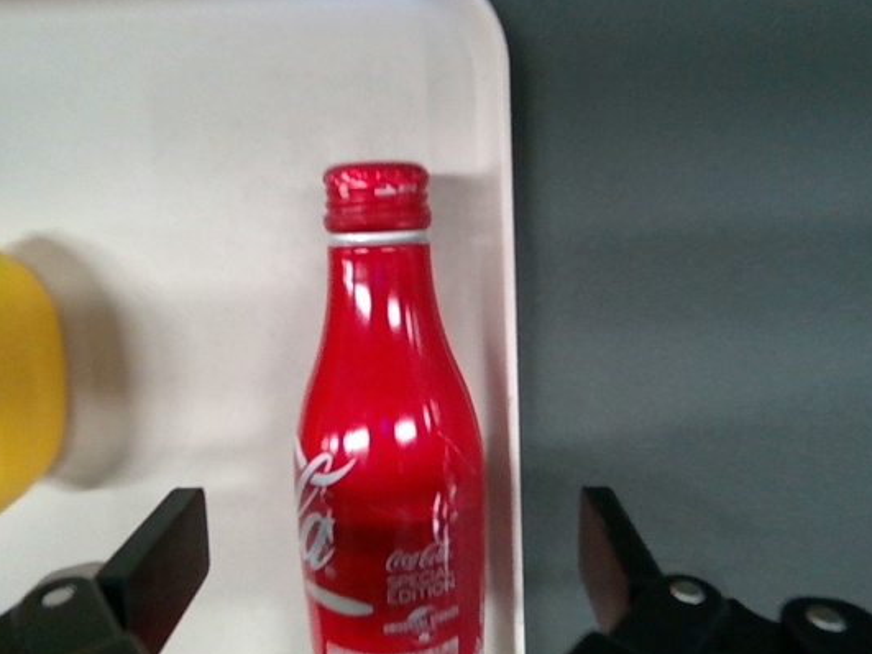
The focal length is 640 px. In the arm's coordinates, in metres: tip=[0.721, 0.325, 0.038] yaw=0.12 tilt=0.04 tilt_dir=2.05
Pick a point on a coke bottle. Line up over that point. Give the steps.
Coke bottle: at (388, 431)
Spot straight below the gripper: (388, 492)
Offset right in the image ≈ 0.001 m
Offset up in the image ≈ 0.014 m
Image right, in the arm's axes = (cos(yaw), sin(yaw)) = (cos(0.12), sin(0.12)) = (0.993, 0.120)
Image up, in the arm's axes = (-sin(yaw), cos(yaw)) = (-0.120, 0.993)
Move = offset right * image right + offset up * image up = 0.001 * (0.993, 0.120) + 0.014 * (-0.120, 0.993) = (-0.001, 0.014) m
Goal = tip + move = (0.721, 0.325) + (-0.001, 0.014) = (0.720, 0.339) m
Distance to move = sqrt((-0.001)^2 + 0.014^2) = 0.014 m
Already lined up (within 0.02 m)? 0.014 < 0.02, so yes
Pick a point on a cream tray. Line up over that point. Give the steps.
Cream tray: at (191, 69)
Spot straight below the gripper: (388, 492)
Offset right in the image ≈ -0.063 m
Offset up in the image ≈ 0.116 m
Image right, in the arm's axes = (cos(yaw), sin(yaw)) = (cos(0.12), sin(0.12)) = (0.993, 0.120)
Image up, in the arm's axes = (-sin(yaw), cos(yaw)) = (-0.120, 0.993)
Move = offset right * image right + offset up * image up = -0.063 * (0.993, 0.120) + 0.116 * (-0.120, 0.993) = (-0.076, 0.108) m
Goal = tip + move = (0.721, 0.325) + (-0.076, 0.108) = (0.645, 0.433) m
Distance to move = sqrt((-0.076)^2 + 0.108^2) = 0.132 m
Already lined up (within 0.02 m)? 0.132 >= 0.02, so no
